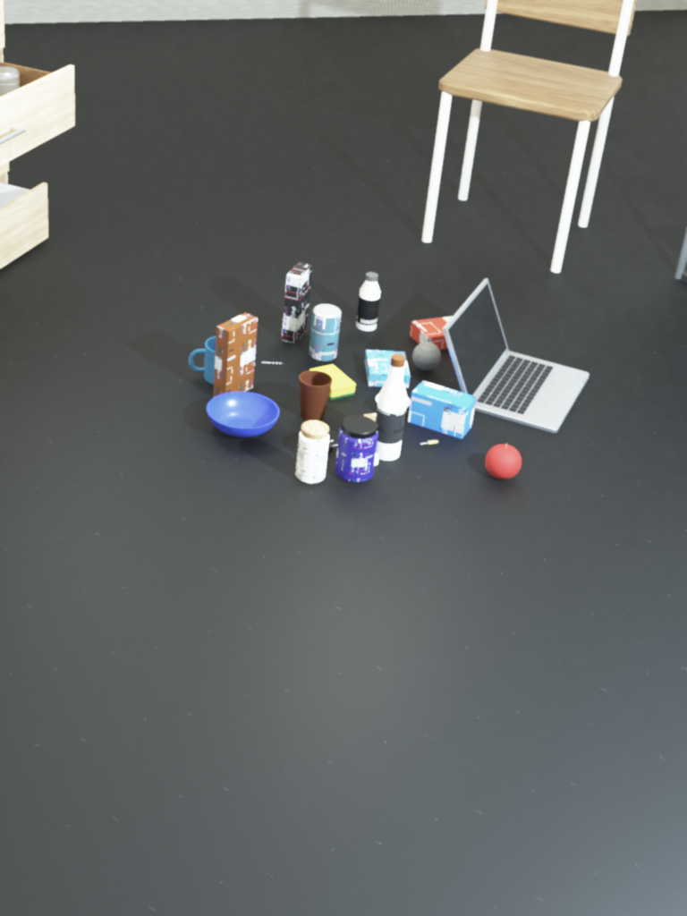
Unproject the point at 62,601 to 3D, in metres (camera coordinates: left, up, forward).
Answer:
(0.490, -0.250, 2.356)

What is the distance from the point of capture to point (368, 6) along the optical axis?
19.441ft

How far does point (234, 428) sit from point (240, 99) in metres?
2.320

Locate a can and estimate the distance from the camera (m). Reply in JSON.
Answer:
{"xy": [325, 332], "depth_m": 3.150}

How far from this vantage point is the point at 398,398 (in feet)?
9.111

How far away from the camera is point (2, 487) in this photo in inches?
103.52

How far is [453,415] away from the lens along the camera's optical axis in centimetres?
293.7

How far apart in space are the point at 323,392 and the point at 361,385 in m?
0.225

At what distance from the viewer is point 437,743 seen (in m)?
2.149

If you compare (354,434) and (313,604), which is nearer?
(313,604)

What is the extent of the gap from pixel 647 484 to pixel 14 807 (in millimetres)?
1515

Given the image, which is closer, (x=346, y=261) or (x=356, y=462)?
(x=356, y=462)

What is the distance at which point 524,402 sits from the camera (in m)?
3.093

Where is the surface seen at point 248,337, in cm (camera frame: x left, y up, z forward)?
(20.9, 26.4, 296.4)

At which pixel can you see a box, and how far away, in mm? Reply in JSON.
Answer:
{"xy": [442, 409], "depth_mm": 2941}

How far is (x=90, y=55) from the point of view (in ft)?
16.632

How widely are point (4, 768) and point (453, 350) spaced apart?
1440 mm

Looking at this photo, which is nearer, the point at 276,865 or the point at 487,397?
the point at 276,865

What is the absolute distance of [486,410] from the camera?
3052 mm
